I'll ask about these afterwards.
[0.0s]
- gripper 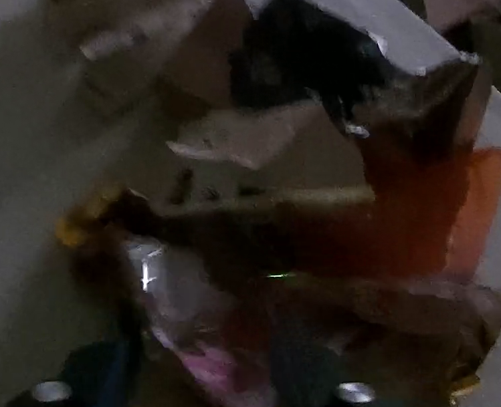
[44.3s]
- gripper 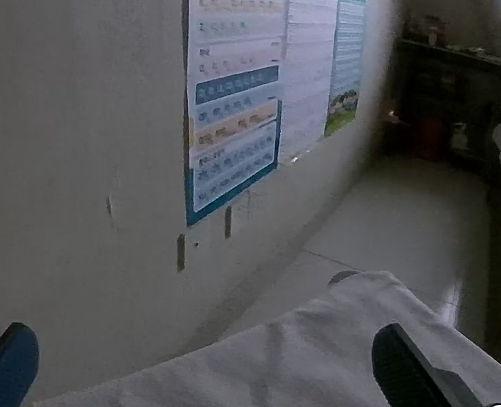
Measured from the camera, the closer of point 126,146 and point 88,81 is point 88,81.
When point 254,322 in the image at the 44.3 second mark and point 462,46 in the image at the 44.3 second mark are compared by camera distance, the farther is point 462,46 in the image at the 44.3 second mark.
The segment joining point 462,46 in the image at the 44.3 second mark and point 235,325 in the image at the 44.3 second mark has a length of 2.251 meters.
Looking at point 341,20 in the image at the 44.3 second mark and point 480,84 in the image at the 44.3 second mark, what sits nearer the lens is point 341,20 in the image at the 44.3 second mark.
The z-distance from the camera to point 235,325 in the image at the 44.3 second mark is 1.118 meters.
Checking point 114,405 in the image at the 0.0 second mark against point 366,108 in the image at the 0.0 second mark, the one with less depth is point 114,405 in the image at the 0.0 second mark.
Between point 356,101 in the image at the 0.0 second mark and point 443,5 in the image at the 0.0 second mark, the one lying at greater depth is point 443,5 in the image at the 0.0 second mark.
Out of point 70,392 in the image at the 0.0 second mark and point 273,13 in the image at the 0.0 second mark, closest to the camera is point 70,392 in the image at the 0.0 second mark.
